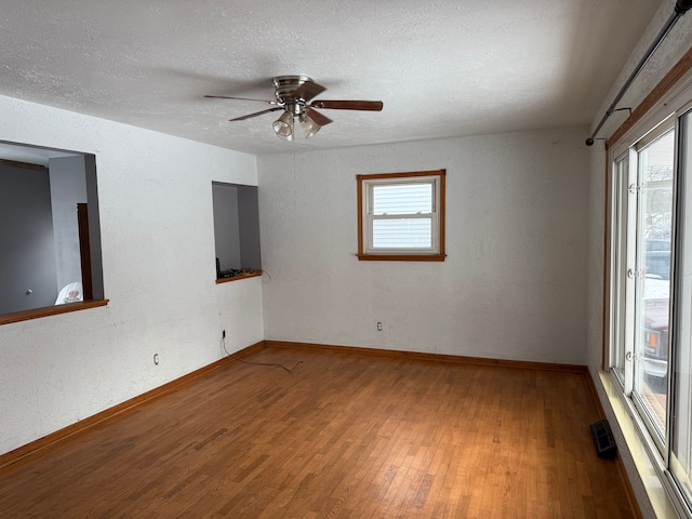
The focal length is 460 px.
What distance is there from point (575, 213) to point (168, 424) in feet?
13.4

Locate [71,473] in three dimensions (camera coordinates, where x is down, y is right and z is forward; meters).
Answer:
(1.34, -1.72, 2.86)

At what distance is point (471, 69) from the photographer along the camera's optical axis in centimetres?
264

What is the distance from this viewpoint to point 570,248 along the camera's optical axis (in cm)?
444

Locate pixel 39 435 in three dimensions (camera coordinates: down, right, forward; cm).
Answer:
(123, -214, 320)

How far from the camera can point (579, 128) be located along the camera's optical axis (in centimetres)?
432

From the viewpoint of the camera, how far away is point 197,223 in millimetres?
4656

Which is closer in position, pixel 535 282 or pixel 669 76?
pixel 669 76

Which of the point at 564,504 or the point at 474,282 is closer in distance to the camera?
the point at 564,504

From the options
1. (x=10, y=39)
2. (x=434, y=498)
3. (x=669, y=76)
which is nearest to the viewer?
(x=669, y=76)

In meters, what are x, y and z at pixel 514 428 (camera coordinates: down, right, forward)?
(1.23, 1.22, 3.31)

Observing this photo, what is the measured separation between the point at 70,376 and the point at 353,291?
2.93m

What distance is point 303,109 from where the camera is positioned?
2.89 m

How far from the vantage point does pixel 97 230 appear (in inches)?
144

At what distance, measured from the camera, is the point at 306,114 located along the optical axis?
2.92m

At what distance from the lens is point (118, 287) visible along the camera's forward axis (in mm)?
3799

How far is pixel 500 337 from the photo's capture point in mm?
4754

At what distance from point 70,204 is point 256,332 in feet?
8.30

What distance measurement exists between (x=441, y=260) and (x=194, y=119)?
9.15ft

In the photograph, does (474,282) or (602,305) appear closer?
(602,305)

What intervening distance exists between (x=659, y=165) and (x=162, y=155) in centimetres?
384

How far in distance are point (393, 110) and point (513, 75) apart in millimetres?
1034

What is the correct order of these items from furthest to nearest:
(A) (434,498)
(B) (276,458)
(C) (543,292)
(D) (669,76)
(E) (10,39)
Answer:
(C) (543,292) → (B) (276,458) → (A) (434,498) → (E) (10,39) → (D) (669,76)
